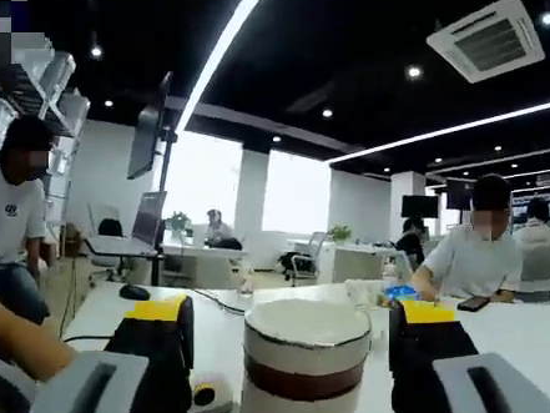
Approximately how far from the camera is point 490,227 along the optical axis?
2.418 ft

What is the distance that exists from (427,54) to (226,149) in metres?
3.789

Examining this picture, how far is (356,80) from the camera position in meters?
2.913

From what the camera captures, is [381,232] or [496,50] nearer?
[496,50]

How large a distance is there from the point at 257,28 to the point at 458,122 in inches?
130.02

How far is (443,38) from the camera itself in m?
1.517

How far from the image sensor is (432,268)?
0.939m

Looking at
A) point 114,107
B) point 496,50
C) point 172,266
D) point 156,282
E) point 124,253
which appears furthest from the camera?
point 114,107

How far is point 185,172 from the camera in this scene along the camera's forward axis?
14.741 ft

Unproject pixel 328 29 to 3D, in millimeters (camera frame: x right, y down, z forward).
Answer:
(518, -1739, 2131)

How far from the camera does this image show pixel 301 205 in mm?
5300

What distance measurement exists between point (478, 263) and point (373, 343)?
0.642 meters

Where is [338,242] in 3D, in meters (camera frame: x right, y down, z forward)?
(1.033, 0.602, 4.201)

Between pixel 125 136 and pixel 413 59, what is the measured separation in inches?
182.63

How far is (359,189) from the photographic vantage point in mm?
5657

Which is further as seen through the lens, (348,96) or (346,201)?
(346,201)

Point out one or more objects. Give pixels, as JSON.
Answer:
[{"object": "cup lid", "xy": [307, 341]}]

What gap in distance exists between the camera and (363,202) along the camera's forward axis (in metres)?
5.618
